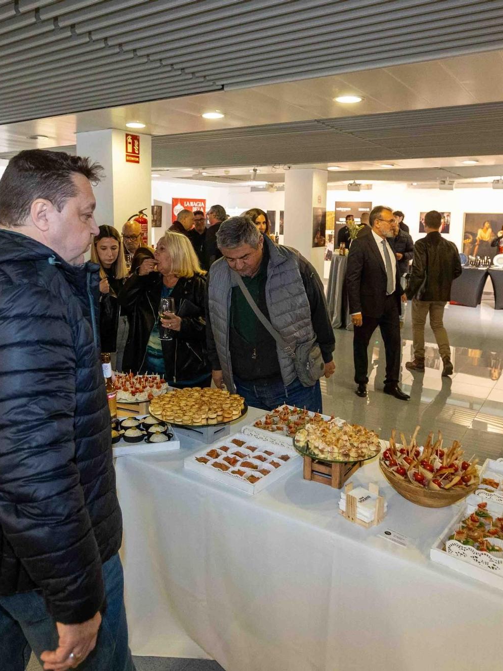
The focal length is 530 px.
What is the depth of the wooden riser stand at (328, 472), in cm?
189.5
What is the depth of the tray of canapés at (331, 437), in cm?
191.4
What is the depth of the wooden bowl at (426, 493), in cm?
169.4
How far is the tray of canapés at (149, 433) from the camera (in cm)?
221.3
